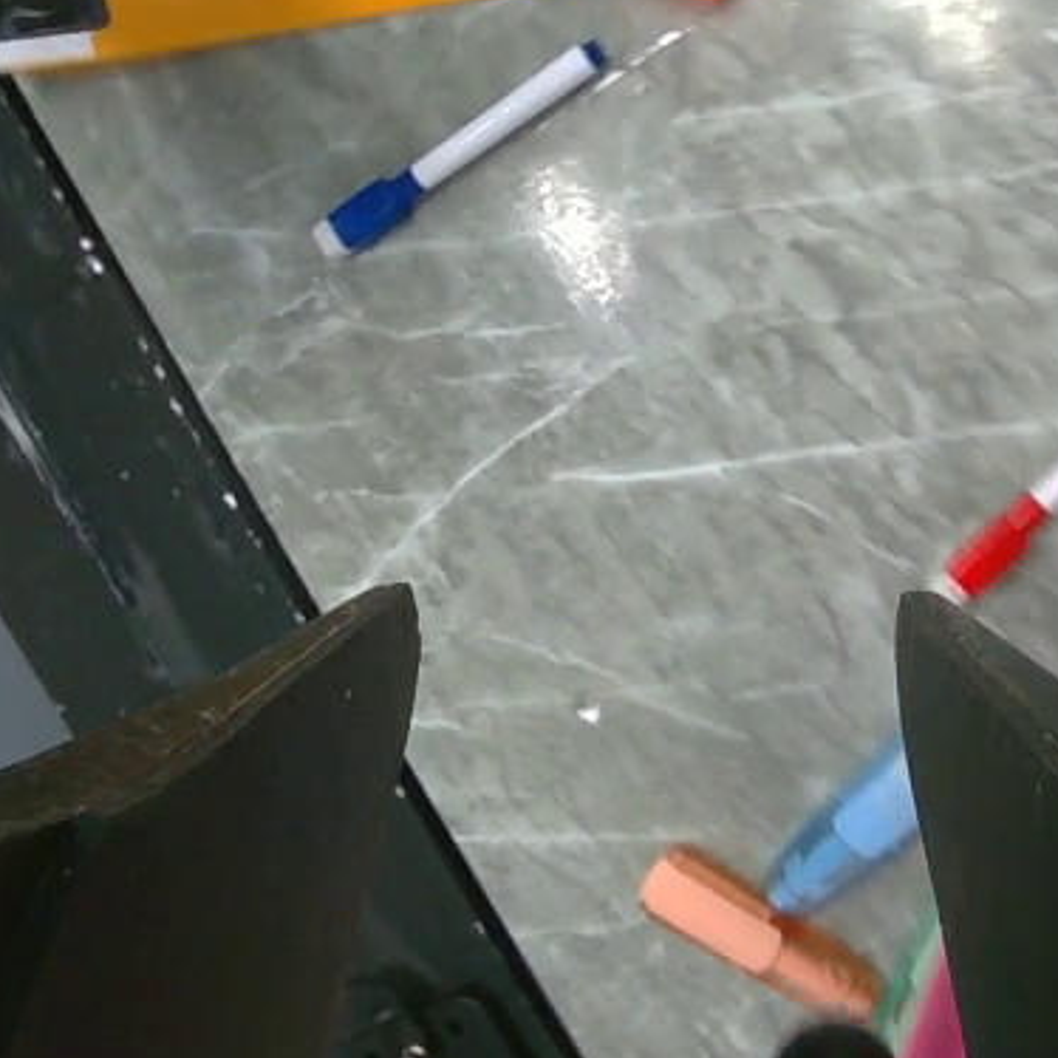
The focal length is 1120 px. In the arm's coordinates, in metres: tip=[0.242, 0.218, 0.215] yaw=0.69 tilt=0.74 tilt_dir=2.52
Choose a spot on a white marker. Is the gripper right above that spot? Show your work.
White marker: pixel (388, 199)
Spot straight below the gripper: (830, 432)
Error right in the picture ≈ -0.140 m
Error up in the picture ≈ 0.073 m
Picture right, in the arm's axes = (cos(yaw), sin(yaw)) = (cos(0.69), sin(0.69)) = (0.771, 0.637)
Picture up, in the arm's axes = (-sin(yaw), cos(yaw)) = (-0.637, 0.771)
Move = error right * picture right + error up * picture up = -0.140 * (0.771, 0.637) + 0.073 * (-0.637, 0.771) = (-0.154, -0.033) m
New position = tip + move = (0.242, 0.218) + (-0.154, -0.033) = (0.088, 0.185) m
Length of the move = sqrt((-0.154)^2 + (-0.033)^2) = 0.157 m
Lined up (within 0.02 m)? 0.157 >= 0.02, so no
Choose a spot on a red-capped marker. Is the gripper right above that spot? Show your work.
Red-capped marker: pixel (971, 572)
Spot straight below the gripper: (830, 432)
Error right in the picture ≈ 0.045 m
Error up in the picture ≈ -0.038 m
Picture right, in the arm's axes = (cos(yaw), sin(yaw)) = (cos(0.69), sin(0.69)) = (0.771, 0.637)
Picture up, in the arm's axes = (-sin(yaw), cos(yaw)) = (-0.637, 0.771)
Move = error right * picture right + error up * picture up = 0.045 * (0.771, 0.637) + (-0.038) * (-0.637, 0.771) = (0.059, -0.001) m
New position = tip + move = (0.242, 0.218) + (0.059, -0.001) = (0.301, 0.217) m
Length of the move = sqrt(0.059^2 + (-0.001)^2) = 0.059 m
Lined up (within 0.02 m)? 0.059 >= 0.02, so no
